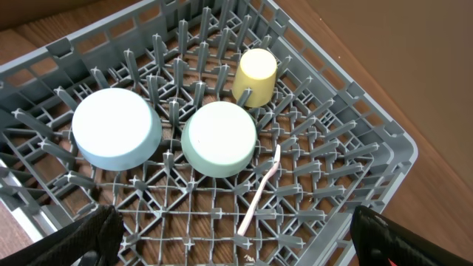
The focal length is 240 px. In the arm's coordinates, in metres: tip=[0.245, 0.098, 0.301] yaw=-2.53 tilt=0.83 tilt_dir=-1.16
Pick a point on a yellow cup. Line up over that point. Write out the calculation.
Yellow cup: at (256, 73)
Where the gripper would land: (192, 220)
Offset right in the image: about 0.075 m
Offset up in the image: about 0.214 m
Image right, in the arm's axes = (cos(yaw), sin(yaw)) = (cos(-2.53), sin(-2.53)) = (-0.819, -0.574)
Image up, in the arm's axes = (-sin(yaw), cos(yaw)) = (0.574, -0.819)
Move = offset right * image right + offset up * image up = 0.075 * (-0.819, -0.574) + 0.214 * (0.574, -0.819) = (0.061, -0.218) m
Target = tip + move = (0.245, 0.098) + (0.061, -0.218) = (0.306, -0.120) m
Distance to move = sqrt(0.061^2 + (-0.218)^2) = 0.226 m
Lined up to begin with (within 0.02 m)? 0.226 >= 0.02, so no
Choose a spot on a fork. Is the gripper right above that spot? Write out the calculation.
Fork: at (259, 193)
Where the gripper would land: (192, 220)
Offset right in the image: about 0.098 m
Offset up in the image: about 0.041 m
Image right, in the arm's axes = (cos(yaw), sin(yaw)) = (cos(-2.53), sin(-2.53)) = (-0.819, -0.574)
Image up, in the arm's axes = (-sin(yaw), cos(yaw)) = (0.574, -0.819)
Move = offset right * image right + offset up * image up = 0.098 * (-0.819, -0.574) + 0.041 * (0.574, -0.819) = (-0.057, -0.090) m
Target = tip + move = (0.245, 0.098) + (-0.057, -0.090) = (0.188, 0.008) m
Distance to move = sqrt((-0.057)^2 + (-0.090)^2) = 0.107 m
Lined up (within 0.02 m)? 0.107 >= 0.02, so no
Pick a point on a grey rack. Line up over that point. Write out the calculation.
Grey rack: at (347, 148)
Where the gripper would land: (192, 220)
Offset right in the image: about 0.292 m
Offset up in the image: about 0.138 m
Image right, in the arm's axes = (cos(yaw), sin(yaw)) = (cos(-2.53), sin(-2.53)) = (-0.819, -0.574)
Image up, in the arm's axes = (-sin(yaw), cos(yaw)) = (0.574, -0.819)
Move = offset right * image right + offset up * image up = 0.292 * (-0.819, -0.574) + 0.138 * (0.574, -0.819) = (-0.160, -0.281) m
Target = tip + move = (0.245, 0.098) + (-0.160, -0.281) = (0.085, -0.183) m
Distance to move = sqrt((-0.160)^2 + (-0.281)^2) = 0.323 m
Lined up to begin with (within 0.02 m)? 0.323 >= 0.02, so no
